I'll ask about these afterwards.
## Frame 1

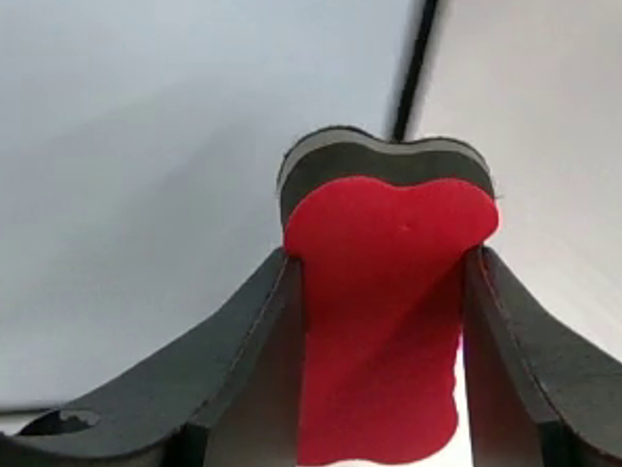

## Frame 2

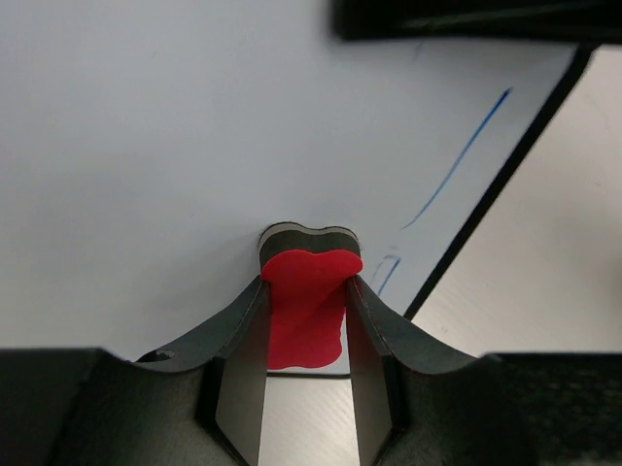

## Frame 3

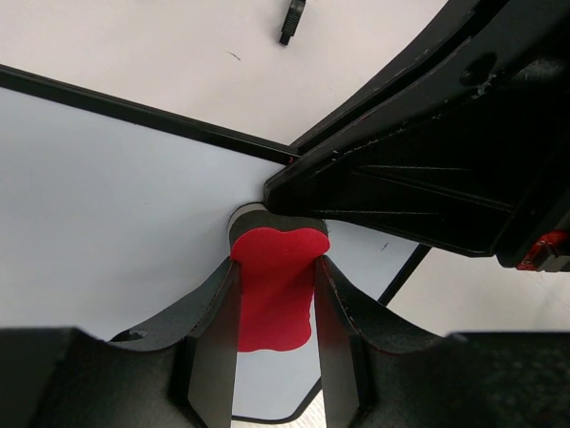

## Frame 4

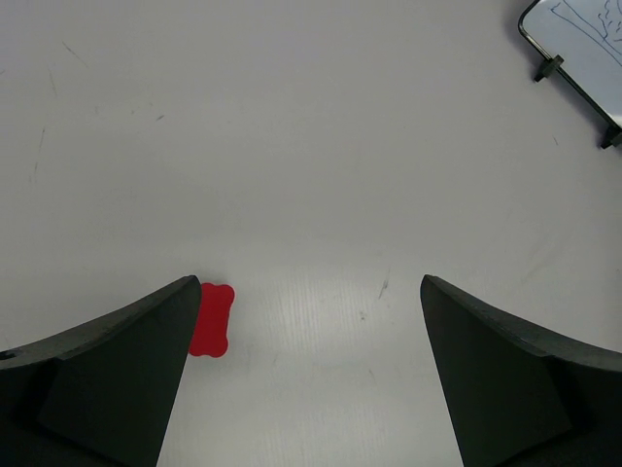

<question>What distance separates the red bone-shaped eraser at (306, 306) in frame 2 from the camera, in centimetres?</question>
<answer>approx. 15.2 centimeters</answer>
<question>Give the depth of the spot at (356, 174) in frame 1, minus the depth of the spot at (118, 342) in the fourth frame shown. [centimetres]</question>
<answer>4.7 centimeters</answer>
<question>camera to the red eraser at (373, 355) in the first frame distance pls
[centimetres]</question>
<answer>approx. 15.8 centimeters</answer>
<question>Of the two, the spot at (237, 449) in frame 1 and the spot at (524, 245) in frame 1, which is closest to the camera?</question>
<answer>the spot at (237, 449) in frame 1</answer>
